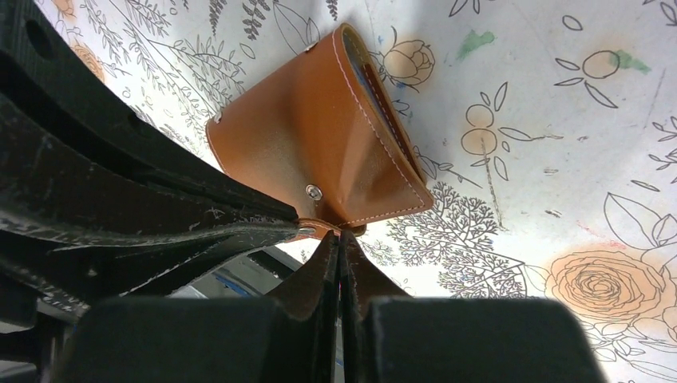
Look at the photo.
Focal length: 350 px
The distance from the camera to the spot at pixel (x=132, y=124) is 4 inches.
The Euclidean distance from the spot at pixel (x=132, y=124) to the spot at pixel (x=315, y=16) measures 3 inches.
A straight line from the spot at pixel (x=467, y=307) to the spot at pixel (x=192, y=349) would be 1 inch long.
